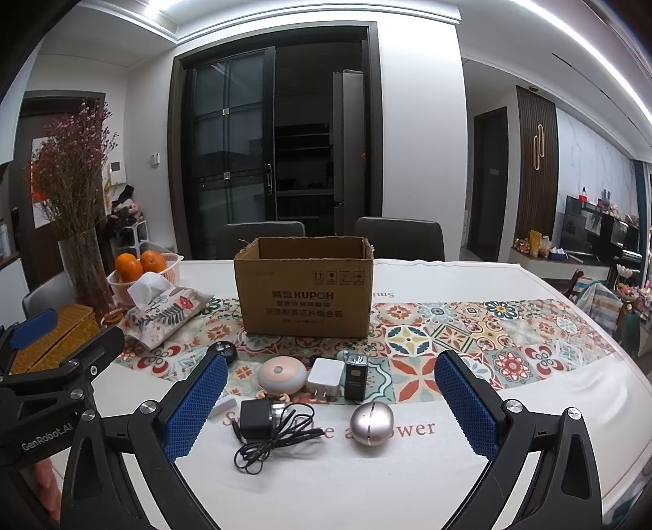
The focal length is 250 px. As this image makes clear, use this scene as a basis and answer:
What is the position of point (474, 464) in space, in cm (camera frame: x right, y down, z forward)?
(16.8, 21.3, 19.7)

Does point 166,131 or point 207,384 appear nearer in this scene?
point 207,384

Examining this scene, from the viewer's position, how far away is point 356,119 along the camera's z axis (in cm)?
150.0

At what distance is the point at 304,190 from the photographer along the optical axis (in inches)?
132.15

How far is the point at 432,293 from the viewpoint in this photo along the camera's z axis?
23.64 inches

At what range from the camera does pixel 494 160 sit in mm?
2455

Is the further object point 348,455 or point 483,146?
point 483,146

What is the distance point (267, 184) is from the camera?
5.269 feet

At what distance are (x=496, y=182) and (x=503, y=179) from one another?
0.177 meters

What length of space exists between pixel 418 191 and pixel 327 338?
136.8 centimetres

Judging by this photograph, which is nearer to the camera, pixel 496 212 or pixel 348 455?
pixel 348 455

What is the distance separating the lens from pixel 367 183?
5.288 ft

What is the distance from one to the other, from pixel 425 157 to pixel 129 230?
2.206 m

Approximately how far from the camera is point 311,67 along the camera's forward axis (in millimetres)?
2207

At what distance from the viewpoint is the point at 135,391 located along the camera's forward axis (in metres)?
0.288

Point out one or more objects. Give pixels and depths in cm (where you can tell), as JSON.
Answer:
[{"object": "woven basket", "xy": [57, 338]}, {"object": "black round gadget", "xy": [224, 350]}, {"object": "fabric tissue pouch", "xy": [162, 310], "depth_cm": 42.2}, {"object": "open cardboard box", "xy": [303, 302], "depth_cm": 42.0}, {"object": "white plug", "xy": [325, 377], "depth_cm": 32.8}, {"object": "dark flashlight", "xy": [355, 377], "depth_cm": 29.7}]

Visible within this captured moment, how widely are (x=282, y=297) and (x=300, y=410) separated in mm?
191

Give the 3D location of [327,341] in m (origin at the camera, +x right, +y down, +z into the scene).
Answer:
(-0.004, 0.108, 0.438)
